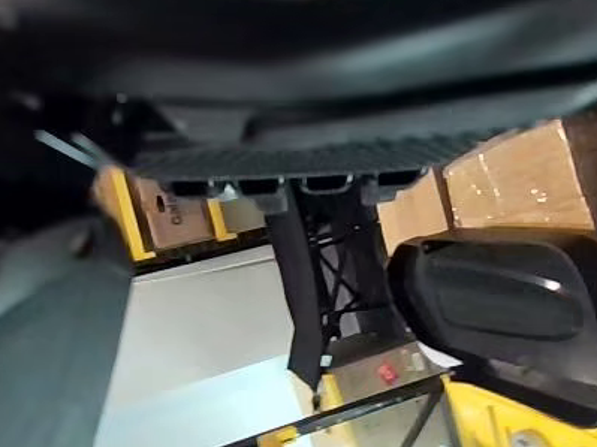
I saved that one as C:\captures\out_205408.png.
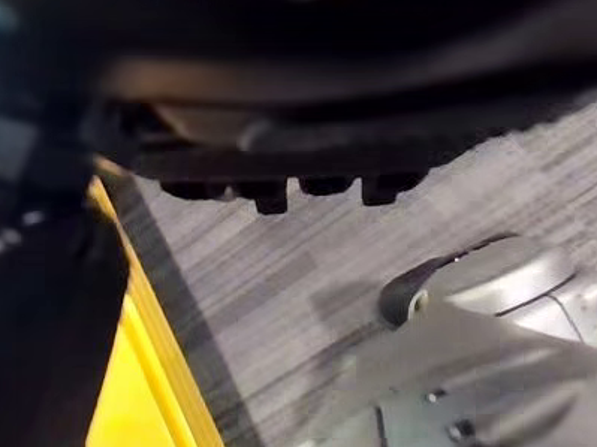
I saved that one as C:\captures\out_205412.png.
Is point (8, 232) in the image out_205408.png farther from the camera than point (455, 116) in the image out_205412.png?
No.

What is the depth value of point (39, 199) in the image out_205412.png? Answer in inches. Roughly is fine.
2 inches.

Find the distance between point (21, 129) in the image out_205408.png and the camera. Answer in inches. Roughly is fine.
2 inches.

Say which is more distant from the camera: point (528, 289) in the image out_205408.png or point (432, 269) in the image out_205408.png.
Point (432, 269) in the image out_205408.png.

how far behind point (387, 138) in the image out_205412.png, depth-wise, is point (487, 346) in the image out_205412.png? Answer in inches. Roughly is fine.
4 inches.

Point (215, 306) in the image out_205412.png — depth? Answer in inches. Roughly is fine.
27 inches.

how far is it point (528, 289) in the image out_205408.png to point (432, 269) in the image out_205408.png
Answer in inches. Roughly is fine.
5 inches.

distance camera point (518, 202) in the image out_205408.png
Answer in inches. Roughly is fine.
17 inches.

